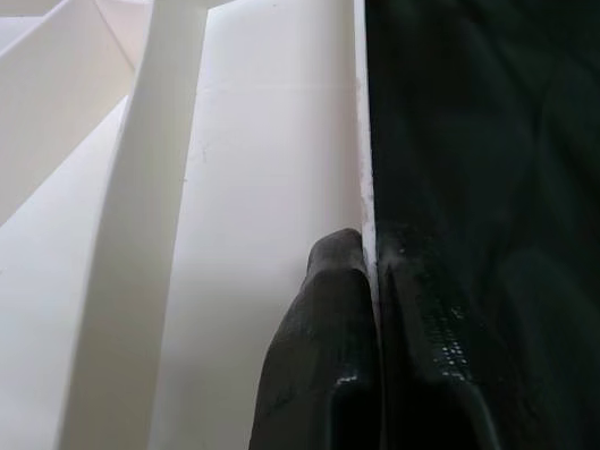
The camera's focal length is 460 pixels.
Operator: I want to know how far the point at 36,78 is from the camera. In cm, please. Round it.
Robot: Approximately 17 cm.
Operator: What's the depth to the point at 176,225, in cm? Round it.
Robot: Maybe 16 cm.
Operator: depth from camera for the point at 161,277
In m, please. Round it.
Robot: Roughly 0.14 m from the viewpoint.
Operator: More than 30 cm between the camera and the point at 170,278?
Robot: No
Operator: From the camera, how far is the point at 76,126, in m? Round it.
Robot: 0.18 m from the camera.
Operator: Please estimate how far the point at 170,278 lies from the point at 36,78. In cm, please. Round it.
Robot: Close to 9 cm.
